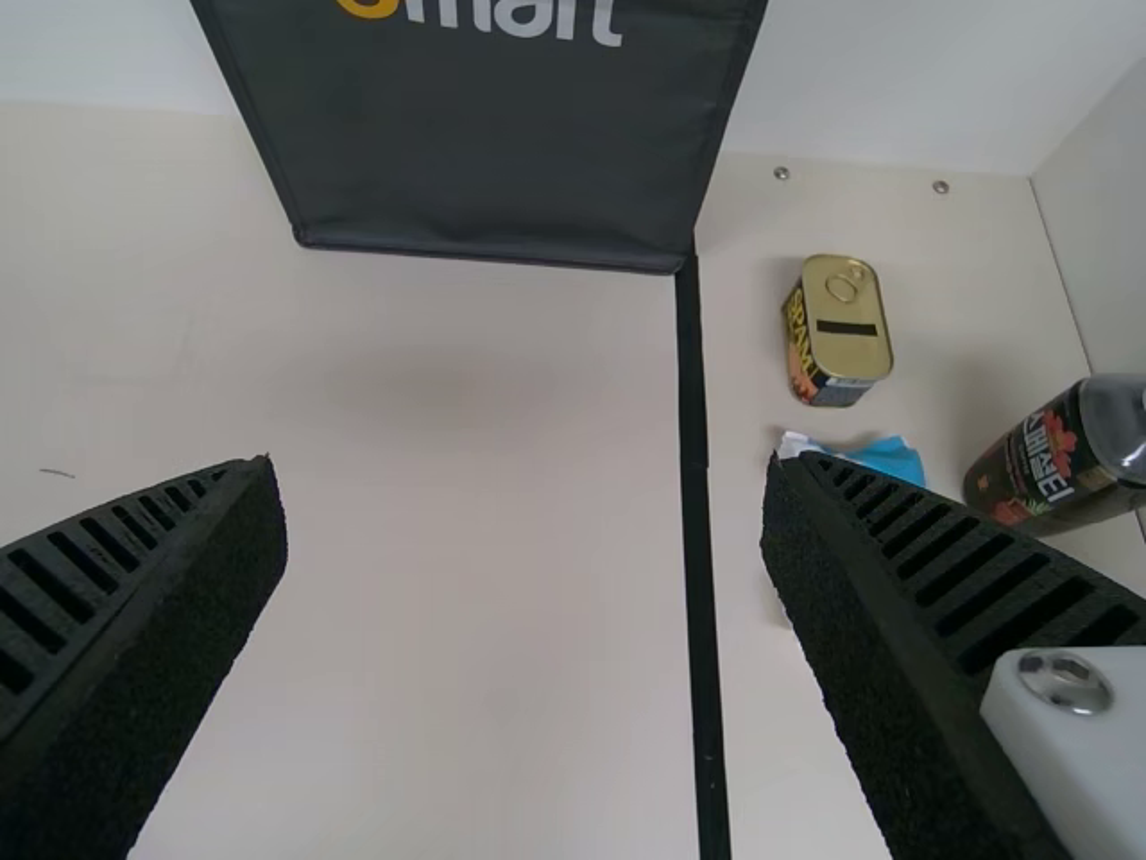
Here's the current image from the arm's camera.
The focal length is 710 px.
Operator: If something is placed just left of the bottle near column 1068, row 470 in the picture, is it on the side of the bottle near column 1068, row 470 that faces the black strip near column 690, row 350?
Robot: Yes.
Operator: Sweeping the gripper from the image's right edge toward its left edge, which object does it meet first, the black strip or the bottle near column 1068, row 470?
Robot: The bottle.
